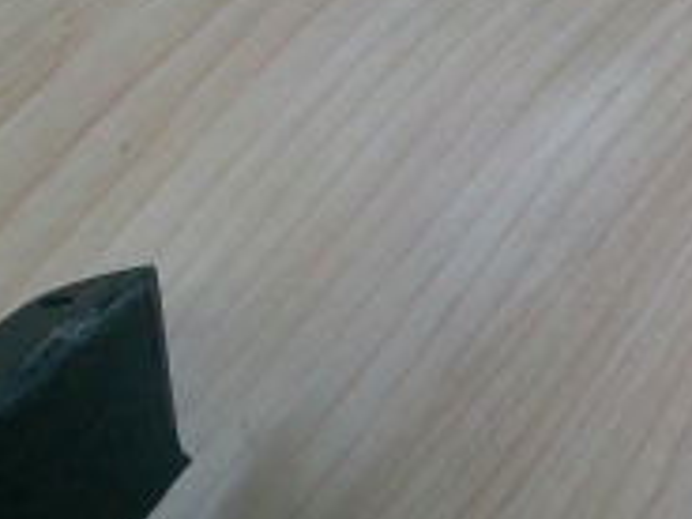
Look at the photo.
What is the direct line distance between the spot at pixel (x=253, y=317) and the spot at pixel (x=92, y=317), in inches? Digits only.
1.8
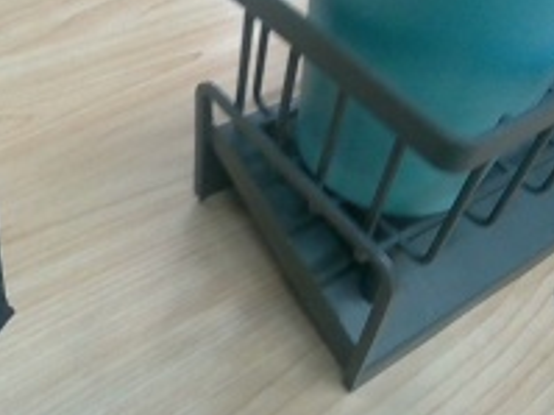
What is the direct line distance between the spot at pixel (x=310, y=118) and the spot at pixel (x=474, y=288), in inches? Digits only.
3.2
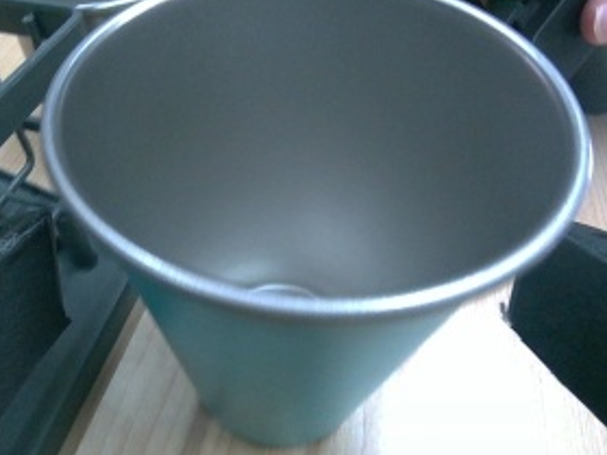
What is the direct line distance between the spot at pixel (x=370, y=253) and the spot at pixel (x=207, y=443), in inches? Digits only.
3.1
